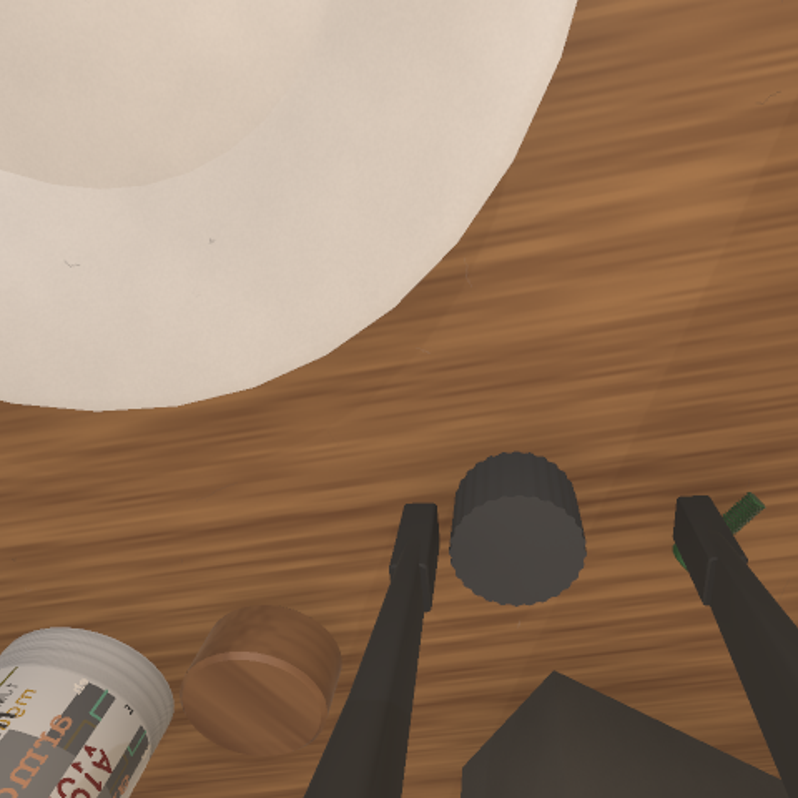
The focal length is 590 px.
Compared with the jaws, is the cap seen at (516, 531) on the left or the right? -> Left.
is the point at (642, 303) on the gripper's right side -> Yes.
The point at (788, 0): offset from the fingertips, in the hand frame? -> Right: 4.1 centimetres / up: 11.6 centimetres / forward: 0.9 centimetres.
Work out how far the gripper fingertips are from the point at (122, 501). -> 12.2 centimetres.
